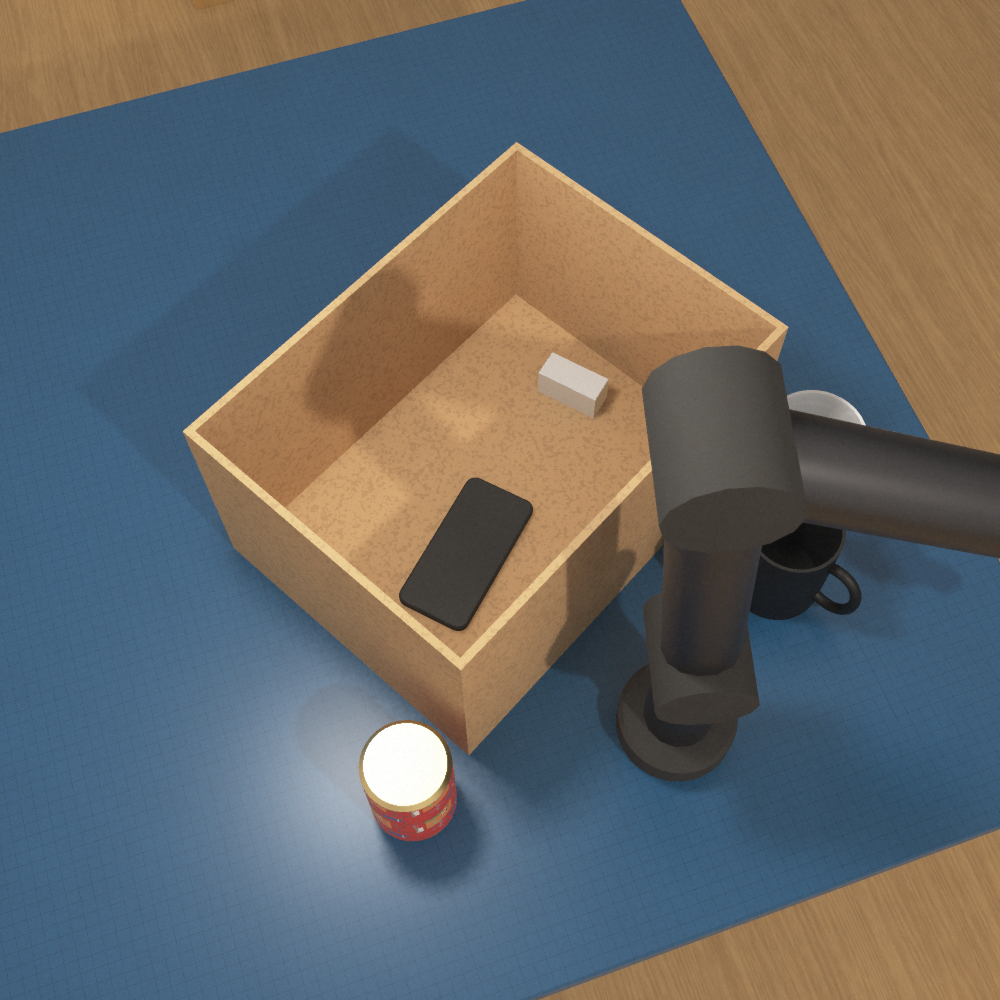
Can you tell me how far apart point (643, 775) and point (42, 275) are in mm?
808

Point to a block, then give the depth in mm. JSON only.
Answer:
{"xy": [572, 385], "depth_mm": 1276}

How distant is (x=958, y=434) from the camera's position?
2.122m

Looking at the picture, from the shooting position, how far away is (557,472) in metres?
1.272

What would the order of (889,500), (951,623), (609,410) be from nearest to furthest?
(889,500)
(951,623)
(609,410)

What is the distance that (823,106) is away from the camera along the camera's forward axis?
2440 mm

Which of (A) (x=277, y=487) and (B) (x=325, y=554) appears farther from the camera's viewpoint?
(A) (x=277, y=487)

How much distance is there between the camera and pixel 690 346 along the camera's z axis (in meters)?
1.201

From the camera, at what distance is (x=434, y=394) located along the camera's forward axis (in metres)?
1.313

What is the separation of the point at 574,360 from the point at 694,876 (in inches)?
20.39

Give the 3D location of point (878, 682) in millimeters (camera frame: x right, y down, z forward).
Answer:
(339, 163, 1177)

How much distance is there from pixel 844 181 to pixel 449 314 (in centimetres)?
133.2

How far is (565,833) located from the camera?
3.667ft

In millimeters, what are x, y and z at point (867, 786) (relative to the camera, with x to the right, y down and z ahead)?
(317, 247, 1135)

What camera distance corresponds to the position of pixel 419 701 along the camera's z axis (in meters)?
1.135

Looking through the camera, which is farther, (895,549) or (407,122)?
(407,122)

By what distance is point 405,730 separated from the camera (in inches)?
41.18

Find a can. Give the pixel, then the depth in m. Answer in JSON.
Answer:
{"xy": [409, 779], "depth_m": 1.028}

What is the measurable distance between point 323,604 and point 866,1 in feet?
6.495
